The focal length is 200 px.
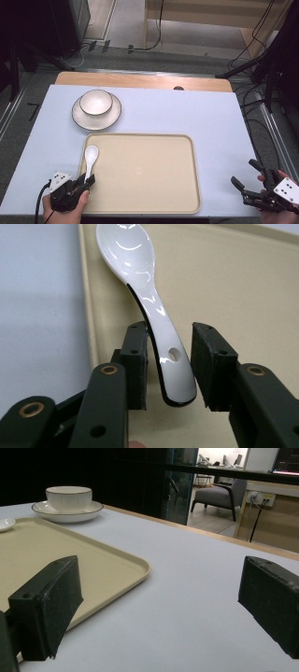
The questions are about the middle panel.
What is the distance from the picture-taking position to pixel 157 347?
0.091 metres

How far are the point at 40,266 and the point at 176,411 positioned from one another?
0.118 m

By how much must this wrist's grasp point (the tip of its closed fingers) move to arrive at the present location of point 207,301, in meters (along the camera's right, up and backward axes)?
(0.035, 0.029, -0.045)

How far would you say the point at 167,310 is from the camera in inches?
5.38

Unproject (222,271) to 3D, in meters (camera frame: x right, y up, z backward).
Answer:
(0.068, 0.060, -0.187)

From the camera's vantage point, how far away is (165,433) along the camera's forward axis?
3.86 inches

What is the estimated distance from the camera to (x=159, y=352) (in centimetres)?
9.0

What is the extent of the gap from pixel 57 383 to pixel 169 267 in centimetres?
11.9

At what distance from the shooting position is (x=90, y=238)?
0.148m

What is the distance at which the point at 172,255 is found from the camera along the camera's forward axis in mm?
173

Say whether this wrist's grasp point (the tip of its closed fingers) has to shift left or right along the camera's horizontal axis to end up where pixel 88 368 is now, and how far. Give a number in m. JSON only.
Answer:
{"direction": "left", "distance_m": 0.041}

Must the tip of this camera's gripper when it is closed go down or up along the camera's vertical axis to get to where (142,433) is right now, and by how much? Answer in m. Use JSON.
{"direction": "down", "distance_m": 0.044}

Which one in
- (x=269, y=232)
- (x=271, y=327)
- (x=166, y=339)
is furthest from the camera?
(x=269, y=232)

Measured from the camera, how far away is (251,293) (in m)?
0.184

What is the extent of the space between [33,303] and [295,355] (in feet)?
0.618

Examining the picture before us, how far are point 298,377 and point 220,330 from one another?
0.068m

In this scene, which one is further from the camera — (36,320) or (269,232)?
(269,232)

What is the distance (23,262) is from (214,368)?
0.124 metres

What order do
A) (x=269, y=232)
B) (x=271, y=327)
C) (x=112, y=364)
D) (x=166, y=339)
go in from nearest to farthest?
1. (x=112, y=364)
2. (x=166, y=339)
3. (x=271, y=327)
4. (x=269, y=232)

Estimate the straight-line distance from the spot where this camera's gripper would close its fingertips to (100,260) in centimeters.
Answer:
6.9

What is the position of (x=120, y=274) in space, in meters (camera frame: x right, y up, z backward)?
(-0.017, 0.035, -0.114)

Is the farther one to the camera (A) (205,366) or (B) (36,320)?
(B) (36,320)

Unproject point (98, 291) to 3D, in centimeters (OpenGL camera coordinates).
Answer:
(-3.1, 2.7, -12.4)

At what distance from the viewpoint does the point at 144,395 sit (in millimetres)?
75

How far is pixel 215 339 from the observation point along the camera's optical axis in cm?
8.4

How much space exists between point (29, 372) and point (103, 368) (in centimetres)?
4.5

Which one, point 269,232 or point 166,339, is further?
point 269,232
